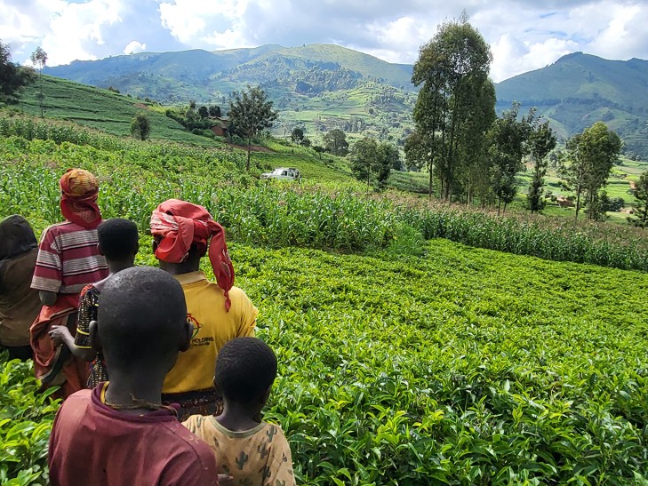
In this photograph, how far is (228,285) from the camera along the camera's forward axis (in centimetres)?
221

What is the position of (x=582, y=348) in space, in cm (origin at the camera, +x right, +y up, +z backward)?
(398, -163, -650)

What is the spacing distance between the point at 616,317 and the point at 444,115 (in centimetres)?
2191

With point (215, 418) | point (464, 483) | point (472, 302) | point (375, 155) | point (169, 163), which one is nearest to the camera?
point (215, 418)

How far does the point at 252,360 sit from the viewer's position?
1697mm

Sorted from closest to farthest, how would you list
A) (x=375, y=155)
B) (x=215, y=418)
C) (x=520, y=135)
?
(x=215, y=418)
(x=520, y=135)
(x=375, y=155)

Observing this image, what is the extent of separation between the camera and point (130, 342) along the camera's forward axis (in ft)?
4.31

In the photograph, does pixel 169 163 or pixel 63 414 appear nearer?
pixel 63 414

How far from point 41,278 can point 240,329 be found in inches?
60.9

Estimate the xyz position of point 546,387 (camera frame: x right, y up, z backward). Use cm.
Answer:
(195, -127, -371)

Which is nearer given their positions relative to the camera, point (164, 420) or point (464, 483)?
point (164, 420)

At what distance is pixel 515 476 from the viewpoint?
2.49 metres

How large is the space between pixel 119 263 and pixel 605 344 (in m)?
7.38

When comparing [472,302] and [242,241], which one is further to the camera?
[242,241]

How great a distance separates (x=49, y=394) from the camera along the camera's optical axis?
2.57m

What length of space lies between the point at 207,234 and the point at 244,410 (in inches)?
37.1

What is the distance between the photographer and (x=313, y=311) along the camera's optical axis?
6.33 metres

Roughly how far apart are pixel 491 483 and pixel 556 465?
0.67 metres

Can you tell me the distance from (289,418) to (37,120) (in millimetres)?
41996

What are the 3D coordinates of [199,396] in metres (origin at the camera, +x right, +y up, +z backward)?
(-0.63, -0.78, -2.16)

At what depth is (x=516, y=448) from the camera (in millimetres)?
2774

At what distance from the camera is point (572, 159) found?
110ft

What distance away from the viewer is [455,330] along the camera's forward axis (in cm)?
666
